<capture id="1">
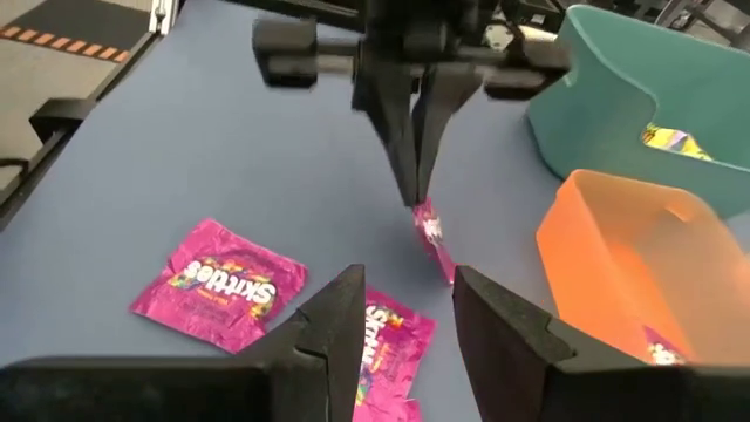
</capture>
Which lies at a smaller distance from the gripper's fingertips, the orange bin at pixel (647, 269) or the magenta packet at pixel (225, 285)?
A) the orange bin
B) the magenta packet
B) the magenta packet
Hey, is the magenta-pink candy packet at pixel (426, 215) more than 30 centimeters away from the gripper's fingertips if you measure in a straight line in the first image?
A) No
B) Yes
A) No
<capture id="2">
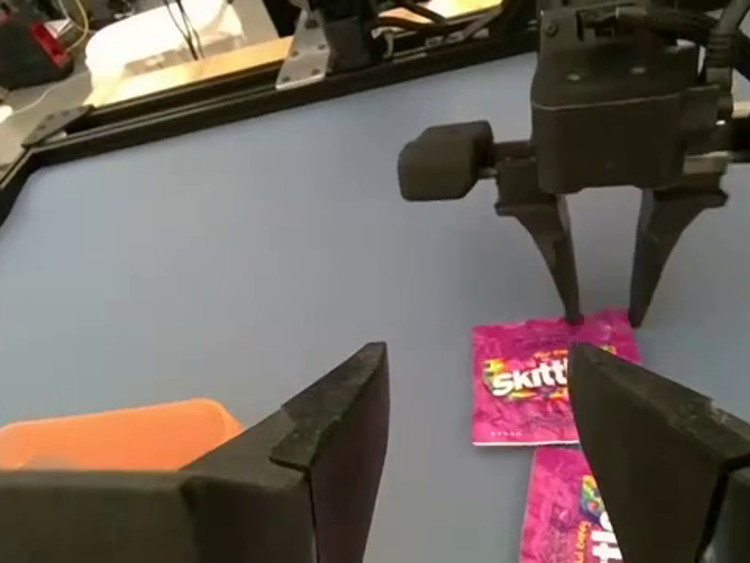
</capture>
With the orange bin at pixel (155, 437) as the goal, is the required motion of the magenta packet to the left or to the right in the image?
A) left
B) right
A) left
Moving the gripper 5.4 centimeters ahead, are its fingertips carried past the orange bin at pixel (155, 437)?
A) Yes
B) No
B) No
